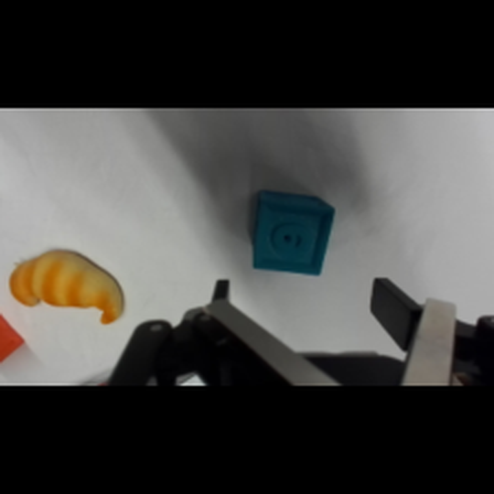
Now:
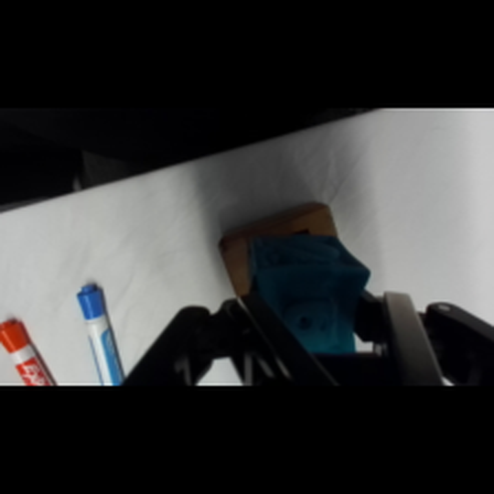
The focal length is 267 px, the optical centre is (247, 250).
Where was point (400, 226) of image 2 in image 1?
out of view
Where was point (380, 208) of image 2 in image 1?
out of view
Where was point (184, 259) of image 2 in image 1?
out of view
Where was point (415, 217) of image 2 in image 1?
out of view
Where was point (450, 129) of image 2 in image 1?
out of view
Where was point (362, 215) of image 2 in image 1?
out of view
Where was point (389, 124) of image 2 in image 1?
out of view
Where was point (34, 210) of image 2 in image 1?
out of view
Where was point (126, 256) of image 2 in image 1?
out of view
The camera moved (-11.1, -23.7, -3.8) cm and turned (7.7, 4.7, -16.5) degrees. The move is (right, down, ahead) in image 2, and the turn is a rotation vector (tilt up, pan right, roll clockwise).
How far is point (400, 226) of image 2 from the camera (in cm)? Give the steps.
In image 1: out of view, so can't triangulate
Depth ≈ 23.4 cm
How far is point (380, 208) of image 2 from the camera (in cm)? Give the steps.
In image 1: out of view, so can't triangulate
Depth ≈ 23.2 cm
